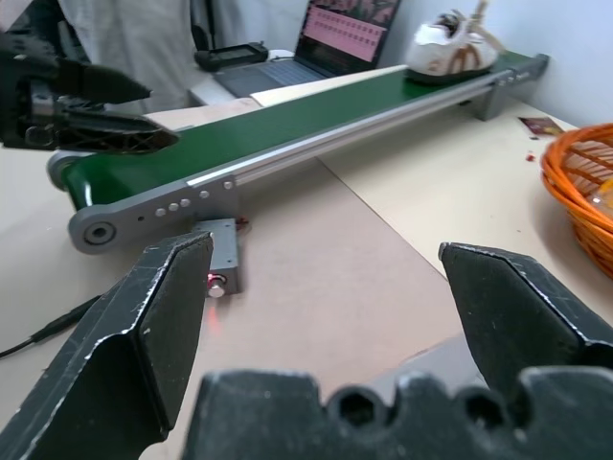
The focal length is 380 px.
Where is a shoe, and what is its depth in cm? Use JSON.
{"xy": [452, 50], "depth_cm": 47.7}
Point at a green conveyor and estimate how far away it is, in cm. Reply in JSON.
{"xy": [99, 179], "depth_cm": 29.9}
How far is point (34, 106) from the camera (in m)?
0.22
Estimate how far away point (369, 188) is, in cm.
43.0
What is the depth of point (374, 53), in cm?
81.0
